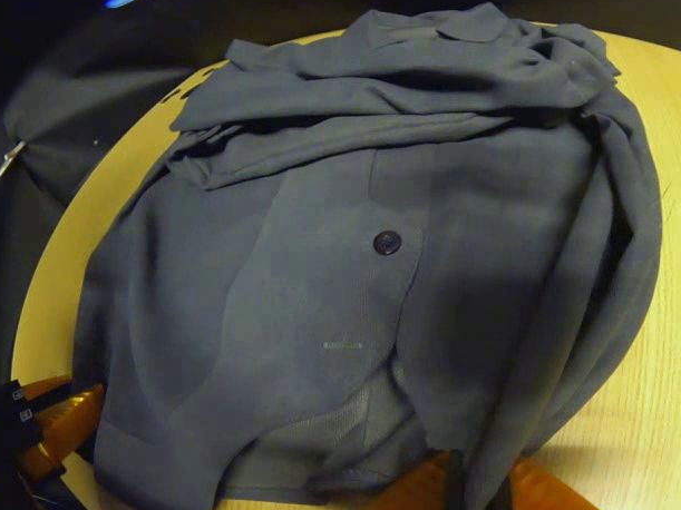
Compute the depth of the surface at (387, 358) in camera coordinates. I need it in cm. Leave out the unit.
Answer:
14.7
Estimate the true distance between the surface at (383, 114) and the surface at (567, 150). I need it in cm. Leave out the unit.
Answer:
12.6
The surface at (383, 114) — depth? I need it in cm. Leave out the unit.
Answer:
23.5
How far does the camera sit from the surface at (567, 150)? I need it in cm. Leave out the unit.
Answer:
18.0
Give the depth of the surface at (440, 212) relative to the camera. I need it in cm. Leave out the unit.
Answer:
18.4
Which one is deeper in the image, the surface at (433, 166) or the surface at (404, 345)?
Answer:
surface at (433, 166)
